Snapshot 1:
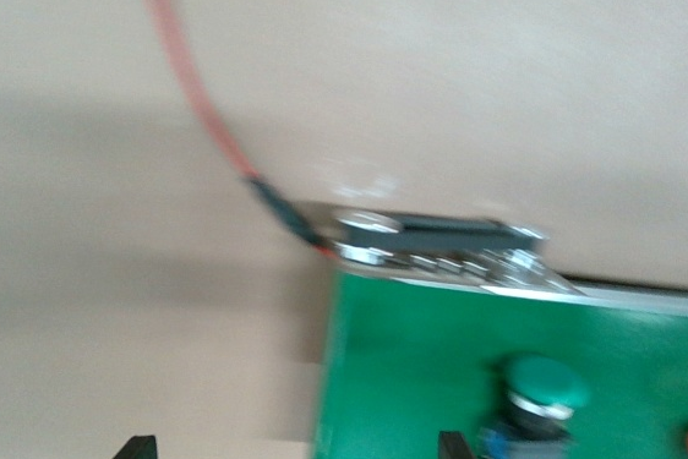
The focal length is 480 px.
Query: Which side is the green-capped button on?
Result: right
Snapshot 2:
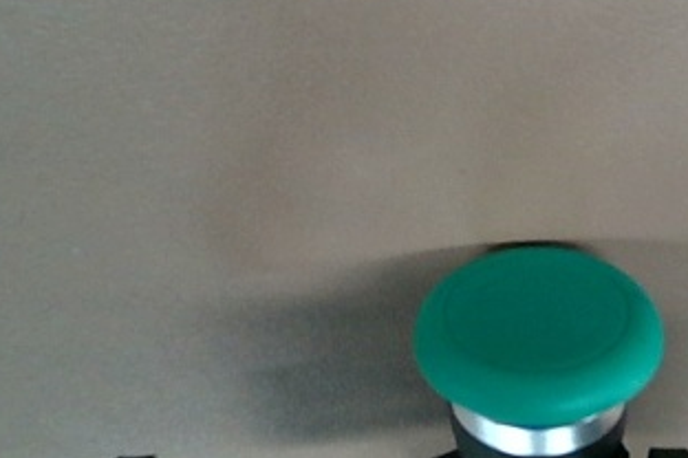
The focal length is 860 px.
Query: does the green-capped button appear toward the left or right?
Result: right
